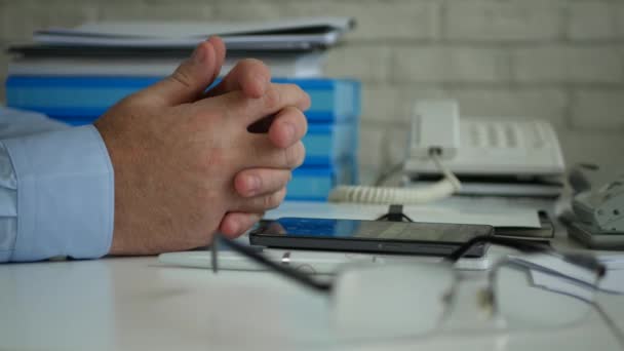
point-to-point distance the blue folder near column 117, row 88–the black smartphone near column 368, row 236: 355 millimeters
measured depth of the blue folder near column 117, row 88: 1002 millimeters
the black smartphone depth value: 734 millimeters
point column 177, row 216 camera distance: 752 millimeters
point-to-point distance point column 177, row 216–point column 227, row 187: 38 millimeters
